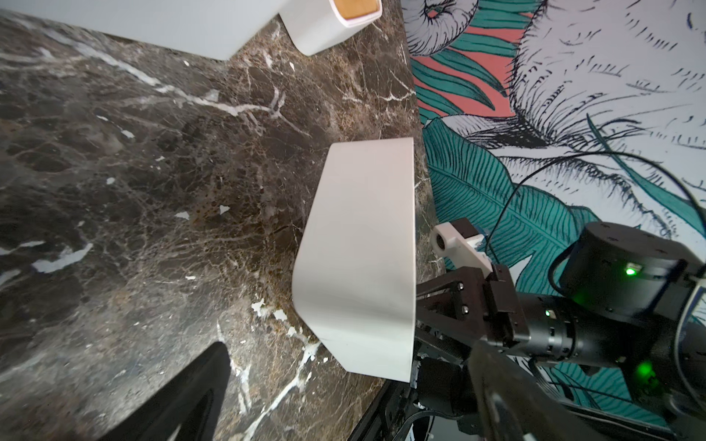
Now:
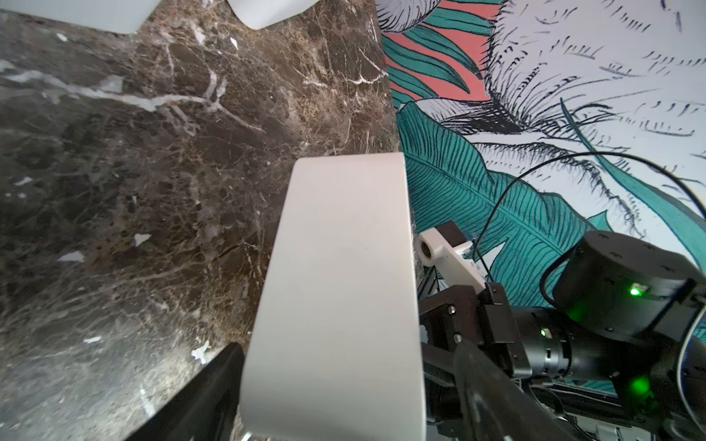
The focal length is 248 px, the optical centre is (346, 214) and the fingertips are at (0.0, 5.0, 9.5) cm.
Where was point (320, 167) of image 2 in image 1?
[348, 149]
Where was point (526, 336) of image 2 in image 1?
[530, 316]
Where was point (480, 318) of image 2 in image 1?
[486, 293]
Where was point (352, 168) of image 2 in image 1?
[371, 151]
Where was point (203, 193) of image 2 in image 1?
[265, 181]
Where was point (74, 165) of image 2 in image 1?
[187, 151]
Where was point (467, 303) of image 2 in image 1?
[475, 281]
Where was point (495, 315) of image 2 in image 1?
[499, 290]
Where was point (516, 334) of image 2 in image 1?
[518, 306]
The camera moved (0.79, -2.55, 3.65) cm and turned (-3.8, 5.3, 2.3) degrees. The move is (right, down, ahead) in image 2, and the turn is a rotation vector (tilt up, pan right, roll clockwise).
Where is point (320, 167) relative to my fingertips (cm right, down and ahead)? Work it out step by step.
Match in image 1: (348, 149)
Lens distortion: small, but non-square pixels can throw off triangulation
Estimated depth ≈ 11.7 cm
Right of the camera = (x - centre x) · depth / focal length = (320 - 346) · 11.7 / 248 = -1.2 cm
Down from the camera = (y - centre y) · depth / focal length = (167 - 214) · 11.7 / 248 = -2.2 cm
Offset = (right, down, depth) - fingertips = (-1.2, -2.2, 11.7) - (0.0, 5.0, 9.5) = (-1.2, -7.2, 2.2) cm
Between the fingers? no
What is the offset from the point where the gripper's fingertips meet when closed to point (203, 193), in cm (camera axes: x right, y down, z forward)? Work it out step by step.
Match in image 1: (265, 181)
Lens distortion: small
With the camera's turn undone = (265, 181) rotated by (3.8, -5.3, -2.3) degrees = (236, 166)
Parallax in x = 236 - 203 = 33 px
Pixels from centre = 236 - 346 = -110 px
Depth = (focal length · move right - pixels from centre · move ahead) / parallax = (248 · 0.79 - (-110) · 3.65) / 33 = (195.92 - (-401.5)) / 33 = 597.42 / 33 = 18.1 cm
Right of the camera = (x - centre x) · depth / focal length = (203 - 346) · 18.1 / 248 = -10.4 cm
Down from the camera = (y - centre y) · depth / focal length = (193 - 214) · 18.1 / 248 = -1.5 cm
Offset = (right, down, depth) - fingertips = (-10.4, -1.5, 18.1) - (0.0, 5.0, 9.5) = (-10.4, -6.5, 8.6) cm
Between the fingers? no
